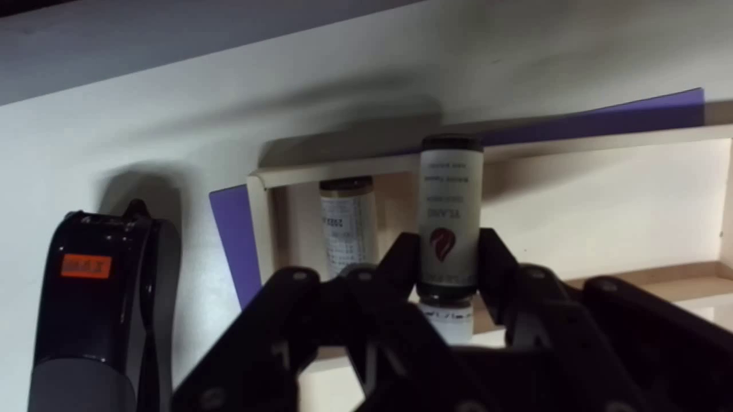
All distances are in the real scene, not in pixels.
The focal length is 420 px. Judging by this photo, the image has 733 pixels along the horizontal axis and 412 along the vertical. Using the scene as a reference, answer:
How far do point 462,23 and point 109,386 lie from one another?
20.7 centimetres

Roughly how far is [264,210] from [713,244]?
25.1 centimetres

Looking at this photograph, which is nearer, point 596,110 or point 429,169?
point 429,169

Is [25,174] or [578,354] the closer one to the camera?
[578,354]

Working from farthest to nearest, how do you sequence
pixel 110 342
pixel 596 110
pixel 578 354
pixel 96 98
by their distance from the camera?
pixel 596 110, pixel 96 98, pixel 110 342, pixel 578 354

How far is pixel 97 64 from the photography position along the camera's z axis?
0.583 ft

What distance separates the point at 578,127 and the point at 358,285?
0.534 feet

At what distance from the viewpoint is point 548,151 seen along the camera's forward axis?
19.9 centimetres

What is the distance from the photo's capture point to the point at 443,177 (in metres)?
0.159

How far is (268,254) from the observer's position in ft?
0.581

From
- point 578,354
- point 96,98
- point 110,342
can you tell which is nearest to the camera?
point 578,354

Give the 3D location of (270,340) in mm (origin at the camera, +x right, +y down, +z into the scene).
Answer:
(-22, 30, 95)

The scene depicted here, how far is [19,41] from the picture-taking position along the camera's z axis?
17.2 centimetres

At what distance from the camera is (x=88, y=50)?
6.94 inches

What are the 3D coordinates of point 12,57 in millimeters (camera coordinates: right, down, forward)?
(-146, -62, 173)

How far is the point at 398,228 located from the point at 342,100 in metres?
0.068

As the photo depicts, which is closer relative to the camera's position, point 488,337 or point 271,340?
point 271,340

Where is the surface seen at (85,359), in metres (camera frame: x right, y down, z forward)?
(-0.097, 0.052, 0.144)

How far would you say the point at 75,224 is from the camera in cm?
15.1

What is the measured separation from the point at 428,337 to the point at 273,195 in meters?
0.120

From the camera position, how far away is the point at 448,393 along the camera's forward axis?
0.072 meters

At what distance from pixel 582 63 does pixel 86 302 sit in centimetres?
23.9

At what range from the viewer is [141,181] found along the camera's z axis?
0.620ft
